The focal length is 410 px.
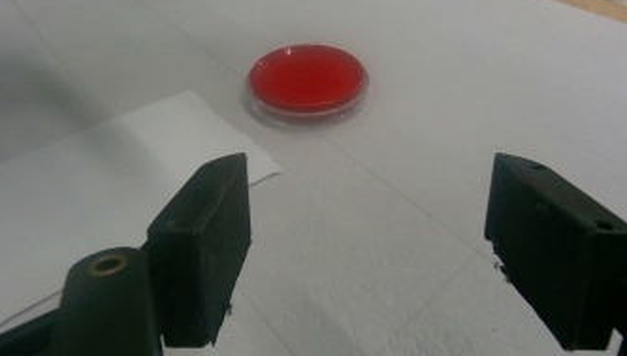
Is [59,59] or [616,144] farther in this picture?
[59,59]

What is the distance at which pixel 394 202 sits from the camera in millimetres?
208

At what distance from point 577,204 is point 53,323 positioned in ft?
0.28

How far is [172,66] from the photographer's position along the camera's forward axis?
305 millimetres

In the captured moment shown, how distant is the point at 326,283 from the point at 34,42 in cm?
32.1

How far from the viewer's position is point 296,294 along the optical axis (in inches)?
6.88

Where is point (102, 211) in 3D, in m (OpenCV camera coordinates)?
(-0.105, 0.017, 0.210)

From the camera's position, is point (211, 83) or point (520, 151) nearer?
point (520, 151)

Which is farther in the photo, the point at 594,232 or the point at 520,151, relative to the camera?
the point at 520,151

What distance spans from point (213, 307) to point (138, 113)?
0.733ft

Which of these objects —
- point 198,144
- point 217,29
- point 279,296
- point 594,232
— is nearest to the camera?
point 594,232

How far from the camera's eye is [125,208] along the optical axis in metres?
0.21

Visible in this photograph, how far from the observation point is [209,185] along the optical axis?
0.273 ft

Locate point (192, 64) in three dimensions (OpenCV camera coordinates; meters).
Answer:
(-0.090, -0.085, 0.307)

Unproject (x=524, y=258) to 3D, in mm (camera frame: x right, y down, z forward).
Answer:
(43, 16, 81)

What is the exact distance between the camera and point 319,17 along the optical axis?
1.169 feet

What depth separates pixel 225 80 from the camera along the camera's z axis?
0.29m

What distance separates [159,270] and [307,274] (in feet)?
0.39

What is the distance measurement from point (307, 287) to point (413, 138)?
11.3 centimetres

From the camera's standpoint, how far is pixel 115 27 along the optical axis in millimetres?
352

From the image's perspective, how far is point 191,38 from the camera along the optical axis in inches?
13.21

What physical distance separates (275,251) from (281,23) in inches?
9.21

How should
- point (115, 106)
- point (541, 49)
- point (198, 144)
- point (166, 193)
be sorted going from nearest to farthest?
1. point (166, 193)
2. point (198, 144)
3. point (115, 106)
4. point (541, 49)
